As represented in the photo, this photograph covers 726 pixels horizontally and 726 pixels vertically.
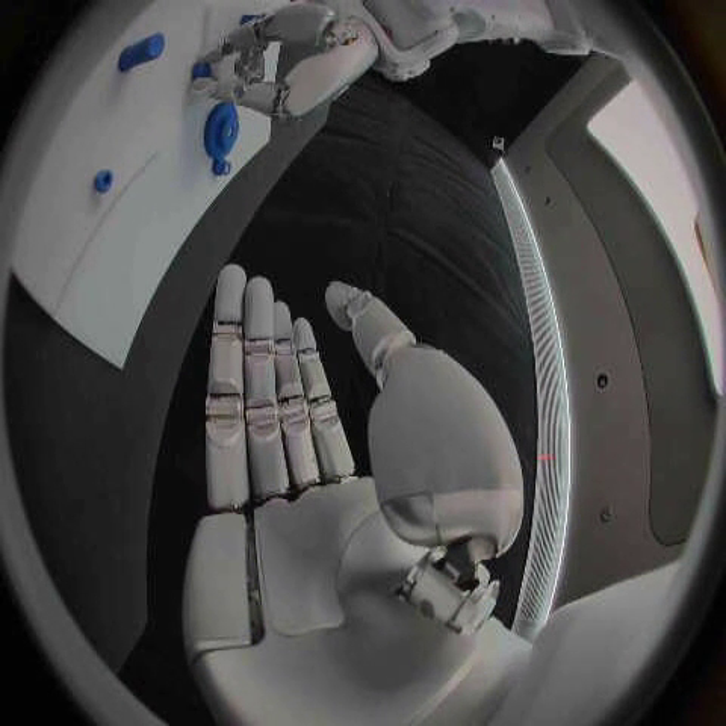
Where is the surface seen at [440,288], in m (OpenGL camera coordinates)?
(0.438, 0.314, -0.989)

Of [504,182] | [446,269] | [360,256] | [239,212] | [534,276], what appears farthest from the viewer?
[504,182]

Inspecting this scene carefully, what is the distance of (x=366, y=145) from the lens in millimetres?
1106

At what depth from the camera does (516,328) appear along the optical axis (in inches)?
48.64

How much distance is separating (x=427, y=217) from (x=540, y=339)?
1.176 m

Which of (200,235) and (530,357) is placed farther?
(530,357)

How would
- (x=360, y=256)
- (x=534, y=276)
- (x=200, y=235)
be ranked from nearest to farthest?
(x=200, y=235) → (x=360, y=256) → (x=534, y=276)

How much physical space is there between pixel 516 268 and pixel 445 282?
1.234 m

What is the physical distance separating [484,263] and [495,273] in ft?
0.450

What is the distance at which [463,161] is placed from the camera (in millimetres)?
1777

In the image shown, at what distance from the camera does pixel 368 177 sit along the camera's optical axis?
1.009 metres

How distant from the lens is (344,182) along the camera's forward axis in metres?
0.925

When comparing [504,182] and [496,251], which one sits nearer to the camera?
[496,251]

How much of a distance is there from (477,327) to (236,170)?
1.189 m

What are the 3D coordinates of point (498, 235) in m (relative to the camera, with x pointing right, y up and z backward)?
(1.358, 0.986, -1.538)

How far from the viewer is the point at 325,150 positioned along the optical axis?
3.113ft

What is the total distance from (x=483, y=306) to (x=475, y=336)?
0.236 meters

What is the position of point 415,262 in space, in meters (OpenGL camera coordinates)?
(0.293, 0.408, -0.960)

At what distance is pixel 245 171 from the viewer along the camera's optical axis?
0.268 metres

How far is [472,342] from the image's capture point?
3.248ft

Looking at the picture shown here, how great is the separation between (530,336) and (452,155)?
1.790 meters

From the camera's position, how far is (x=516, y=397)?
1050mm

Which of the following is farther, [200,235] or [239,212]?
[239,212]
